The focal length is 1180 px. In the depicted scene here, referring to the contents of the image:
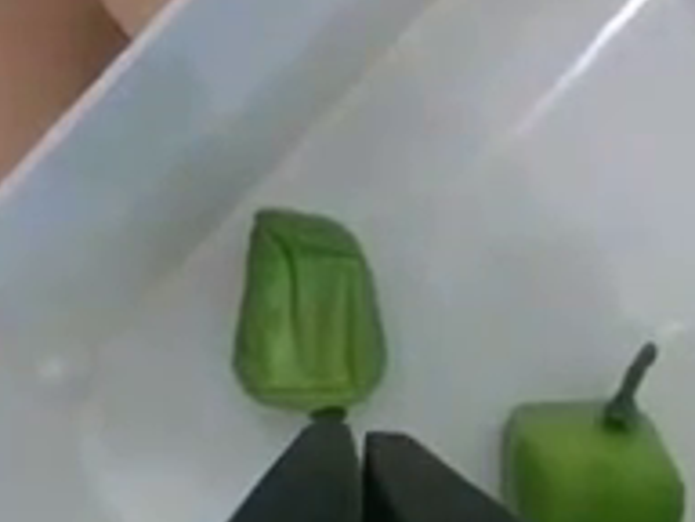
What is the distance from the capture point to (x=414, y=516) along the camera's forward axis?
86 mm

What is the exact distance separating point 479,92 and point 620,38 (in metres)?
0.03

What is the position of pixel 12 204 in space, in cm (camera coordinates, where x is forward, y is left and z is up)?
(14.2, 4.1, 0.7)

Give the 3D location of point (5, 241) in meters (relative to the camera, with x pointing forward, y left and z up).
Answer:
(0.150, 0.045, 0.003)

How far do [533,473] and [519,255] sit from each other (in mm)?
42

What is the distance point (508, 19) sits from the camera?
0.682 ft

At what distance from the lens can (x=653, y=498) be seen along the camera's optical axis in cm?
17.7

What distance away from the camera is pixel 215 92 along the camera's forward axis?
0.550ft

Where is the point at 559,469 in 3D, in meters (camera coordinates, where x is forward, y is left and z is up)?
(0.179, -0.031, -0.031)

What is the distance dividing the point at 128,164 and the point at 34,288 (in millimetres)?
26

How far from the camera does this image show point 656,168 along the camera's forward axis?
20.6 cm

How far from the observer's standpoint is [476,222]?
209 mm

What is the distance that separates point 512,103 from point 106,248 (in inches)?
2.95

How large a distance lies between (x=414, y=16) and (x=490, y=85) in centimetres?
1.8

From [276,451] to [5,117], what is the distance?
82 millimetres

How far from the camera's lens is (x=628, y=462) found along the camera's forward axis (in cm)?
17.8

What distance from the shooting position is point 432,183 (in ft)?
0.69

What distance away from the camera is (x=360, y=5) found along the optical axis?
0.635ft
